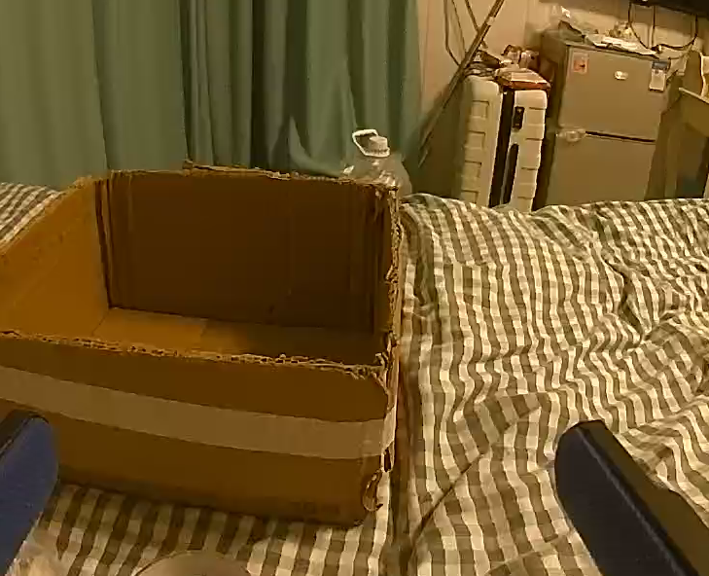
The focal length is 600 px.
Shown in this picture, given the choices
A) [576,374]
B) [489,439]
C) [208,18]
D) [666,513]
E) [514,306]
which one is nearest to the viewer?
[666,513]

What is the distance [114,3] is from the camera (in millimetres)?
1575

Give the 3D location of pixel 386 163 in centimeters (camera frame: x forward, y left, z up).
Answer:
(186.4, -10.3, 38.9)

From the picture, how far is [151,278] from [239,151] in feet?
6.798

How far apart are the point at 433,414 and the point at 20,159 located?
1.274m

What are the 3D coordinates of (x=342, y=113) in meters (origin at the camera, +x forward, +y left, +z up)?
(2.302, 0.042, 0.687)

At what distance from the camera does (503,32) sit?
2.171 metres

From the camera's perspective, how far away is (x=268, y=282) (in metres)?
0.539

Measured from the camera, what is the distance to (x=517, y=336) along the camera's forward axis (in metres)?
0.540

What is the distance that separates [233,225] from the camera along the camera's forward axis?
514 mm

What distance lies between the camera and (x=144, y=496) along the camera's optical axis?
0.381 m

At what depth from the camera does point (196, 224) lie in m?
0.516

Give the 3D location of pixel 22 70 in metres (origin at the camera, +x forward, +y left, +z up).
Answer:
(1.210, 0.790, 0.514)

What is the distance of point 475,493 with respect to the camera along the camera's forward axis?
14.80 inches

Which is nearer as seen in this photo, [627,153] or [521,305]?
[521,305]

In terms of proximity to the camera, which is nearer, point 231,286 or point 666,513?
point 666,513

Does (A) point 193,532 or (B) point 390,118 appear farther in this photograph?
(B) point 390,118

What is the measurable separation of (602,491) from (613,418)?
39.6 cm

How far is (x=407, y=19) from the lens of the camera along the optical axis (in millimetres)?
2136

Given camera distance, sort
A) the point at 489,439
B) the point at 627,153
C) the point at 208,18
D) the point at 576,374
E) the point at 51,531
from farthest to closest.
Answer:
the point at 208,18, the point at 627,153, the point at 576,374, the point at 489,439, the point at 51,531

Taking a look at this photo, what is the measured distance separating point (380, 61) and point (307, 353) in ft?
6.385

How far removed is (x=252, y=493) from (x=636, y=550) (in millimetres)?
312

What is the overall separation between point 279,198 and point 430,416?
0.715ft
